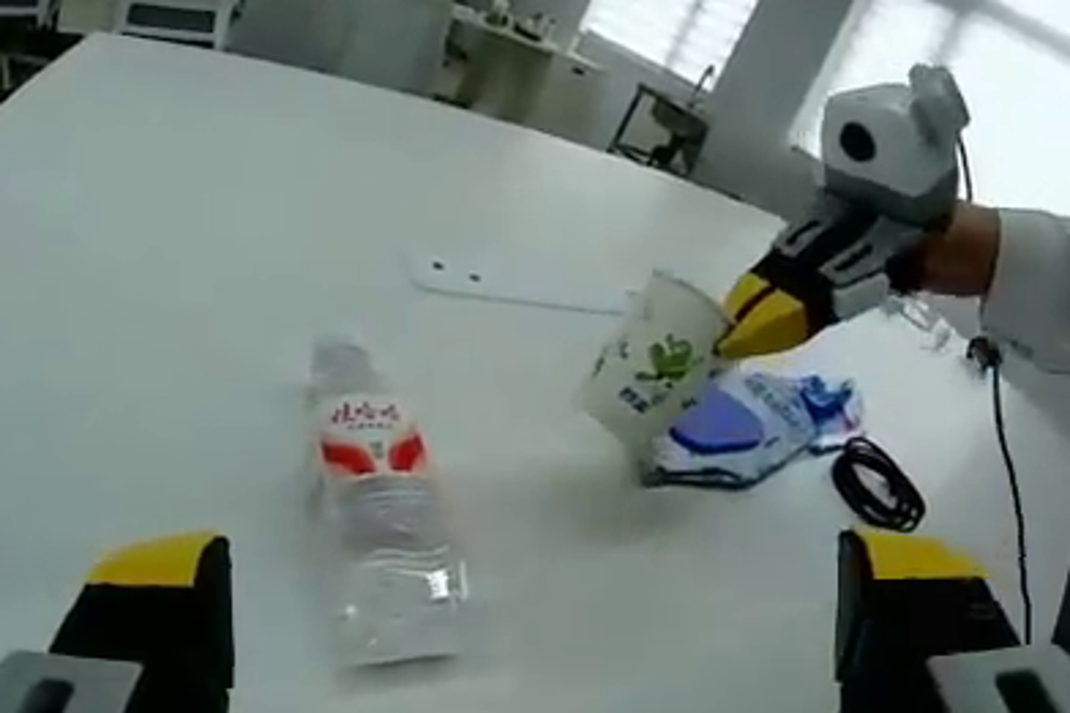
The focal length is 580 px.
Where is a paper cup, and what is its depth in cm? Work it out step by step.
Position in the image: (656, 364)
Edges: (612, 336), (696, 392)
Size in the image = √((696 - 612)² + (392 - 336)²) = 101 px
Real size ≈ 5.4 cm
Distance from the camera = focal length · real size / size in the image = 580 · 5.4 / 101 = 31.0 cm
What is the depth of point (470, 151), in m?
0.83
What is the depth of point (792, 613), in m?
0.31
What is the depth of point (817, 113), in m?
2.66
